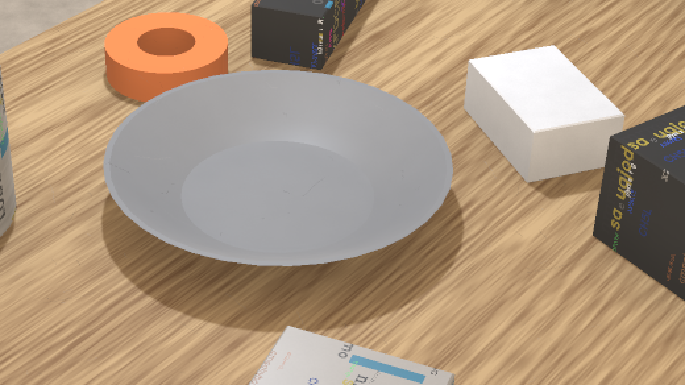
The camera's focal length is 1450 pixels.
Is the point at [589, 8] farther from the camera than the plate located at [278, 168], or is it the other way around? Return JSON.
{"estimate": "point at [589, 8]"}
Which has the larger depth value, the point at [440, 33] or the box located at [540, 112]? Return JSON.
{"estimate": "point at [440, 33]"}
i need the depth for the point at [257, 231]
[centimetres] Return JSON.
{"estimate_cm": 68.3}
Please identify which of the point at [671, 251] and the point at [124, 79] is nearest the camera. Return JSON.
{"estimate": "point at [671, 251]"}
